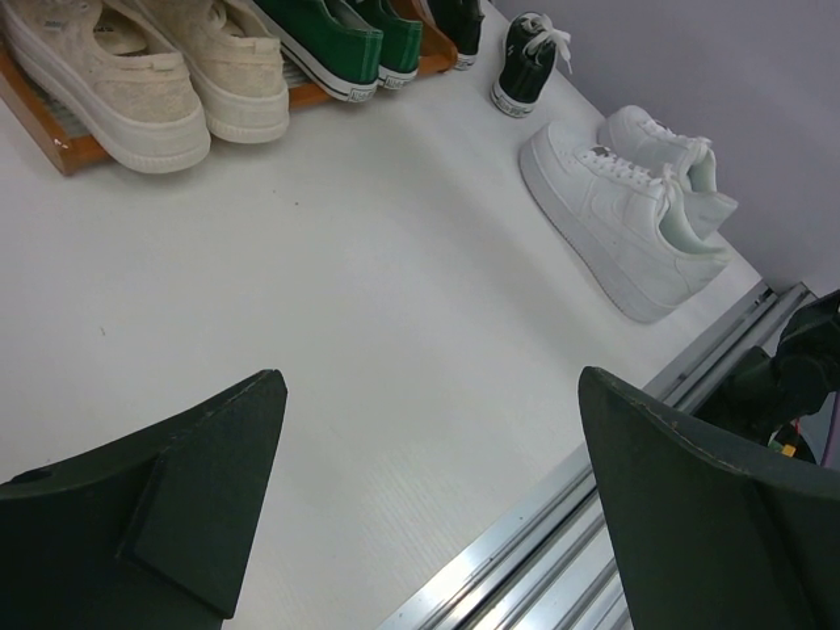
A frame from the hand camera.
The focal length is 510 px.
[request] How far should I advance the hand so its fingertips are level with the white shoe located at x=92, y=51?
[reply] around 0.295 m
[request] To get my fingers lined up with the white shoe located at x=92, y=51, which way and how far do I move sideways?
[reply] 0.244 m left
